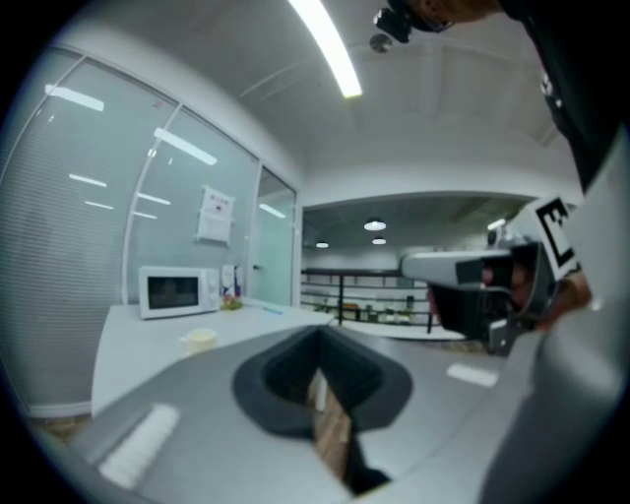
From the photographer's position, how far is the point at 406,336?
1.669 m

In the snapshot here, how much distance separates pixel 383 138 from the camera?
205.7 centimetres

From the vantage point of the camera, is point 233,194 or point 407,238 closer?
point 233,194

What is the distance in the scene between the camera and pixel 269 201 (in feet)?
6.313

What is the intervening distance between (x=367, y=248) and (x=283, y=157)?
4.975 meters

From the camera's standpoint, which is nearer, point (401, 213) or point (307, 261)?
point (401, 213)

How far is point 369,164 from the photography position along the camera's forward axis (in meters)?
2.124

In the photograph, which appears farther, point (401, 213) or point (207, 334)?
point (401, 213)

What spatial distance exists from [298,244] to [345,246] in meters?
4.253

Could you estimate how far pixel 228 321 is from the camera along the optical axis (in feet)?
2.114

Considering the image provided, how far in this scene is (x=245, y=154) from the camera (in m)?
1.414

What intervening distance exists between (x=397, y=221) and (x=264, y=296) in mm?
5873

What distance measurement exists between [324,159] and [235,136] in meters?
1.703

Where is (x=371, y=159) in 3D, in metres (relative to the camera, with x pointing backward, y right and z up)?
(-2.117, 0.898, 1.515)

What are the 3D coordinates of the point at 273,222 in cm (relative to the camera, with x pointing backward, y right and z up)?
(-202.5, -61.1, 41.7)

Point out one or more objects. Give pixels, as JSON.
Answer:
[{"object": "cup", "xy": [200, 339]}]

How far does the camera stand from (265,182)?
1825 mm

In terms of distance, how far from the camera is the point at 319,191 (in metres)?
2.461
